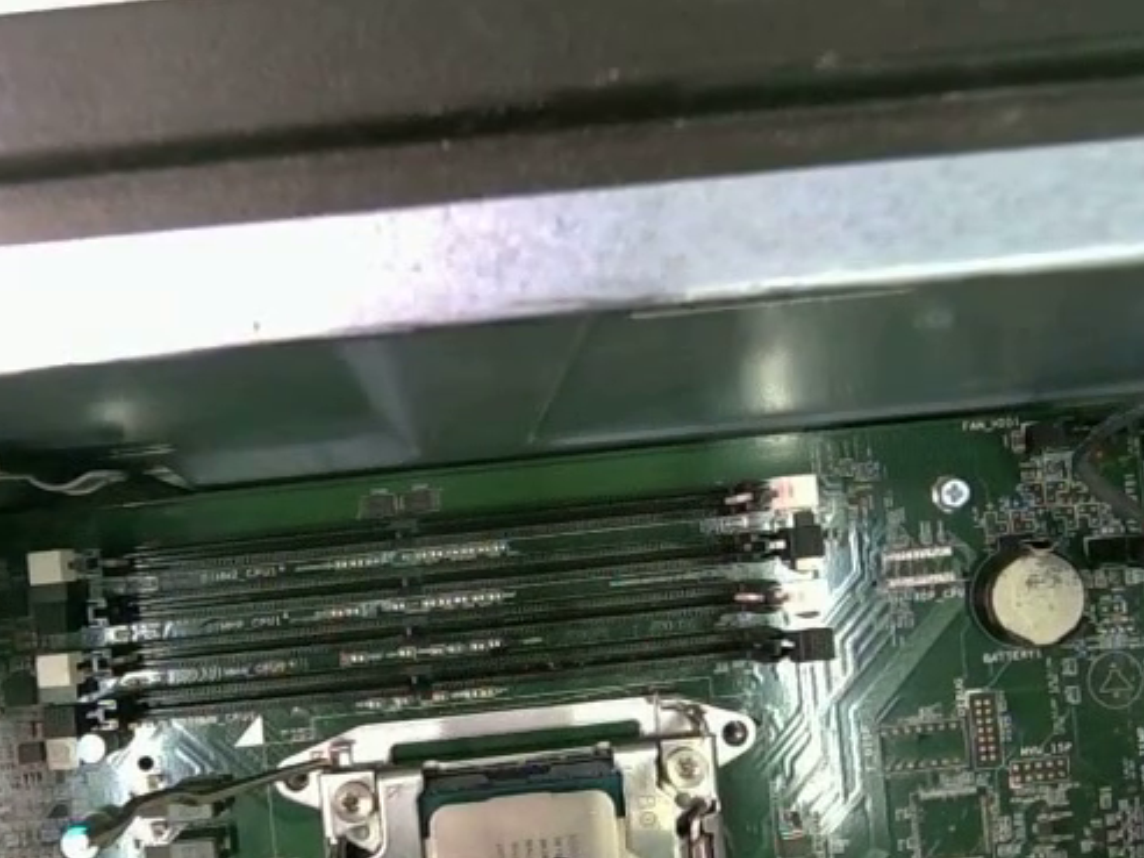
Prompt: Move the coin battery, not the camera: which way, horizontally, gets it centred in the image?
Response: left

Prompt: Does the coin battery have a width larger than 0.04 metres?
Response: No.

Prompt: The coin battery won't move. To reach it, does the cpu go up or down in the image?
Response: up

